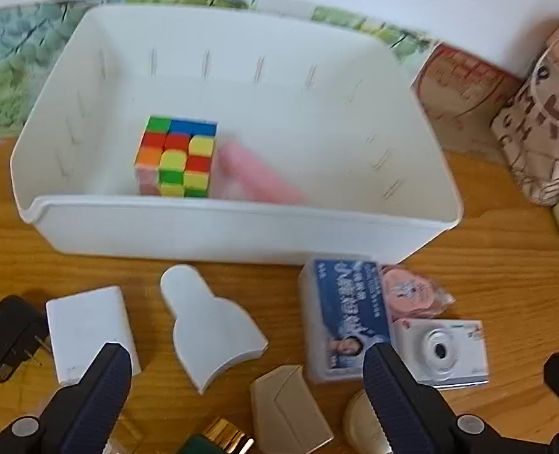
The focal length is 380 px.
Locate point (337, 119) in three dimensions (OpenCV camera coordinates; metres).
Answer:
(0.066, -0.120, 0.411)

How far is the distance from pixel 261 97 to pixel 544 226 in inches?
15.90

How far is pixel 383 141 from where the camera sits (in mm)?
368

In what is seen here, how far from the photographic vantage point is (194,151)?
10.50 inches

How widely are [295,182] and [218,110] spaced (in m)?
0.113

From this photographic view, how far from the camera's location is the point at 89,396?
77 mm

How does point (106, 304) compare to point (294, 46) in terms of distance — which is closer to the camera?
point (106, 304)

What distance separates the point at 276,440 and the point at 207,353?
71 millimetres

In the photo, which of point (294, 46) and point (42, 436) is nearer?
point (42, 436)

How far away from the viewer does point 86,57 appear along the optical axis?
0.997 ft

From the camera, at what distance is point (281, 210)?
22.0 centimetres

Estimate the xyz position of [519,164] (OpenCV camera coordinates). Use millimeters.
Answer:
(336, -90, 448)

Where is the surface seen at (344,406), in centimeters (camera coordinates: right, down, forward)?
(4.9, 12.8, 25.0)

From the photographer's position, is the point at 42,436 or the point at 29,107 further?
the point at 29,107

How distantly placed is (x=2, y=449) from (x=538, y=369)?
0.430 metres

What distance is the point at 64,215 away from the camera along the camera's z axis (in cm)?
20.2

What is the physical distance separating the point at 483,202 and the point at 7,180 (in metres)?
0.505

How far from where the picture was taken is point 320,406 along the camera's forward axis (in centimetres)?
24.6

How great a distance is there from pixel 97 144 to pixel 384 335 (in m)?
0.293

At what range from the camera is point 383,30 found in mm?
374

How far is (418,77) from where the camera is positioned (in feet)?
1.445

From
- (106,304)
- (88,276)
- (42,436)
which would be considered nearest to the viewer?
(42,436)

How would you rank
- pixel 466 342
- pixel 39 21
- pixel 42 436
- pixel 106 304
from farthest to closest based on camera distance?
pixel 39 21
pixel 466 342
pixel 106 304
pixel 42 436
